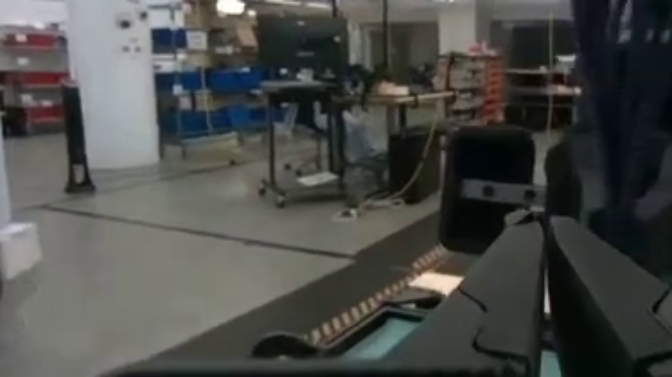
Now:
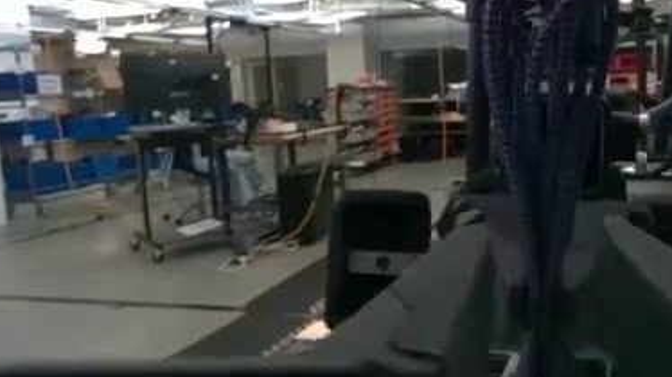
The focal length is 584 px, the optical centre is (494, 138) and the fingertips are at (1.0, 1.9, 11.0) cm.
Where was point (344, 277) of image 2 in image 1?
[455, 205]
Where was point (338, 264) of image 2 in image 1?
[451, 195]
